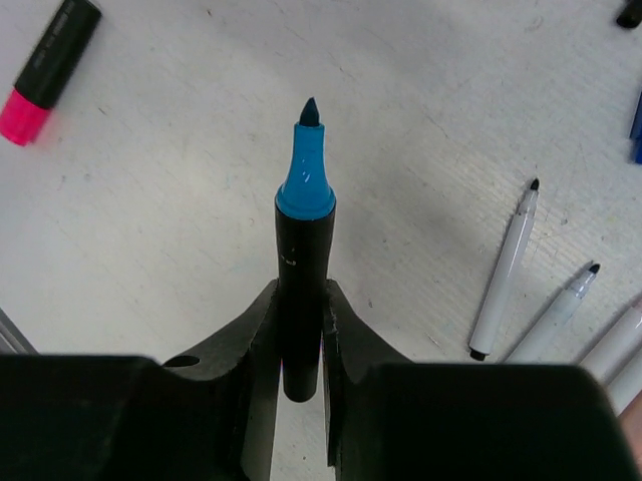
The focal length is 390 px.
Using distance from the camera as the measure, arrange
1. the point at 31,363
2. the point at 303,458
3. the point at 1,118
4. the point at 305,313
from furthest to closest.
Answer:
1. the point at 1,118
2. the point at 303,458
3. the point at 305,313
4. the point at 31,363

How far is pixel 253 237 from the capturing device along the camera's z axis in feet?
0.741

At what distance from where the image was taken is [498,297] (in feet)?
0.614

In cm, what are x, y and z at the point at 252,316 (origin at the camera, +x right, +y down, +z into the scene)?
(-1.9, 1.9, 10.6)

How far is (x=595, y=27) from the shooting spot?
0.169 meters

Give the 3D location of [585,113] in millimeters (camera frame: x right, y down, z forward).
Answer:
(117, -59, 172)

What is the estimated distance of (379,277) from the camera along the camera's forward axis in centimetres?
20.6

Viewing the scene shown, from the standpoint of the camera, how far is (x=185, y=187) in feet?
0.779

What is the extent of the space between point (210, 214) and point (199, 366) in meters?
0.173

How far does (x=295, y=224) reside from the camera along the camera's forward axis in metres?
0.104

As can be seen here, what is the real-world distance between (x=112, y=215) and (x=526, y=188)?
244 millimetres

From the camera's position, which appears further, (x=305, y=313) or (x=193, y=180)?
(x=193, y=180)

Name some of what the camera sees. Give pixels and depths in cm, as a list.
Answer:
- pink-capped marker (50, 62): 24.4 cm

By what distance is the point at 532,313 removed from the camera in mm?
185

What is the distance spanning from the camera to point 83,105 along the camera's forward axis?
0.841ft

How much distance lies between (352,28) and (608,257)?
0.538 ft

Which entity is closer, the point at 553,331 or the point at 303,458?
the point at 553,331
